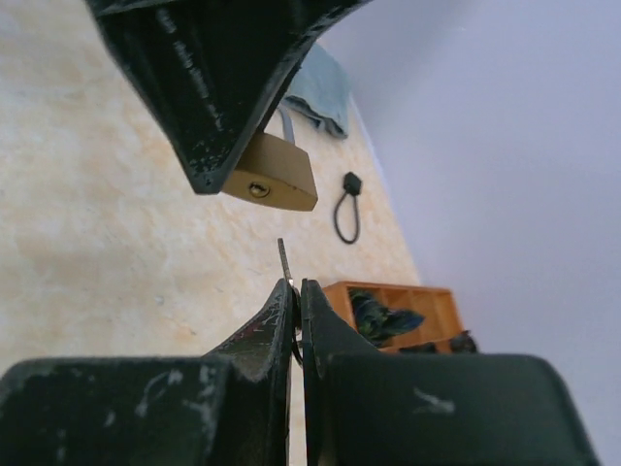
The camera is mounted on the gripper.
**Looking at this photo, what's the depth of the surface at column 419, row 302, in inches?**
25.4 in.

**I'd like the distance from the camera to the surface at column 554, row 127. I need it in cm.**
59.7 cm.

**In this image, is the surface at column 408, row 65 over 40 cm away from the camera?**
Yes.

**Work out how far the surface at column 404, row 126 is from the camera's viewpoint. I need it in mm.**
750 mm.

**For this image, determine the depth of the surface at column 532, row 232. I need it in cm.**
63.1 cm.

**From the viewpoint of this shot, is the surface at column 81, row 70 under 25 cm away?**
No.

